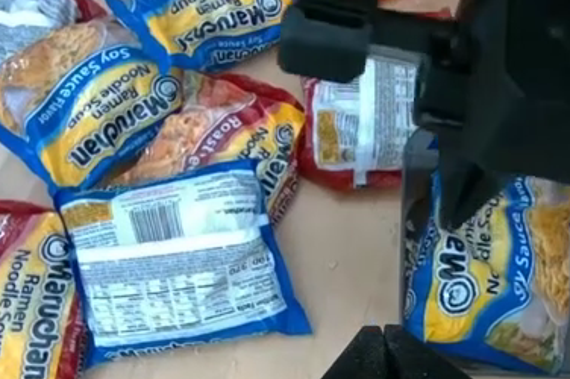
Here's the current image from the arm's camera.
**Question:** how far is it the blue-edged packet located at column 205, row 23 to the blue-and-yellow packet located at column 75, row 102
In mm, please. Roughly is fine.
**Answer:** 106

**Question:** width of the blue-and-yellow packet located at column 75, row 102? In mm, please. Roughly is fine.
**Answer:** 117

